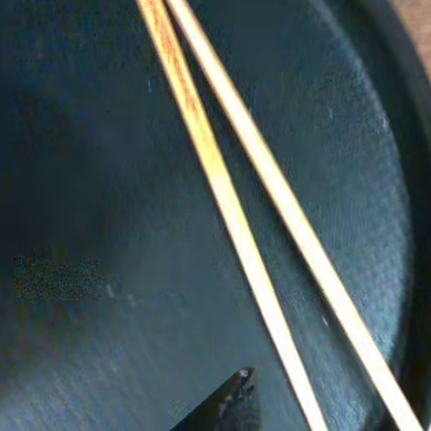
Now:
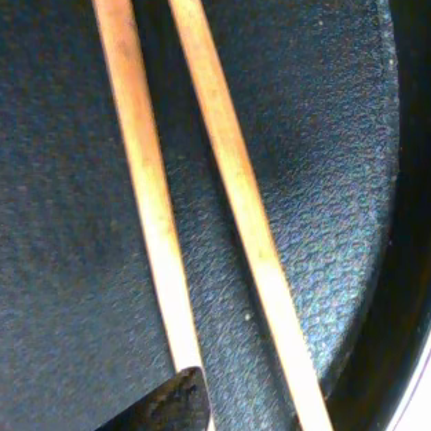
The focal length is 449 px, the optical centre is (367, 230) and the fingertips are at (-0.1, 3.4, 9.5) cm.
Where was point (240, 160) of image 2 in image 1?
[298, 213]
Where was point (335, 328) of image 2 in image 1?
[390, 319]
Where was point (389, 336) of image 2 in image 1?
out of view
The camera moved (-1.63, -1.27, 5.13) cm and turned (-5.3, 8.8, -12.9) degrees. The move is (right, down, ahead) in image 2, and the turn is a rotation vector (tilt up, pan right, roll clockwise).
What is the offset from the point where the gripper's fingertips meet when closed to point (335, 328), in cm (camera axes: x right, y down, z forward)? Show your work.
Match in image 1: (390, 319)
Lens distortion: small
With the camera's turn undone = (390, 319) rotated by (5.3, -8.8, 12.9) degrees = (306, 272)
Disparity in y = 272 - 328 = -56 px
Pixels from centre = 272 - 230 = 42 px
Depth = (focal length × move down - pixels from centre × move ahead) / disparity = (449 × (-1.27) - 42 × 5.13) / (-56) = (-570.23 - 215.46) / (-56) = -785.69 / (-56) = 14.0 cm
Right of the camera = (x - centre x) × depth / focal length = (335 - 367) × 14.0 / 449 = -1.0 cm
Down from the camera = (y - centre y) × depth / focal length = (328 - 230) × 14.0 / 449 = 3.1 cm
Offset = (right, down, depth) - fingertips = (-1.0, 3.1, 14.0) - (-0.1, 3.4, 9.5) = (-0.9, -0.3, 4.5) cm
Between the fingers? no
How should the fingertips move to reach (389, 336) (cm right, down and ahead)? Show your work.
Match in image 1: out of view, so can't triangulate
Depth ≈ 14.2 cm
Right of the camera = (x - centre x) × depth / focal length = (389 - 367) × 14.2 / 449 = 0.7 cm
Down from the camera = (y - centre y) × depth / focal length = (336 - 230) × 14.2 / 449 = 3.4 cm
Offset = (right, down, depth) - fingertips = (0.7, 3.4, 14.2) - (-0.1, 3.4, 9.5) = (0.8, 0.0, 4.7) cm
Between the fingers? no
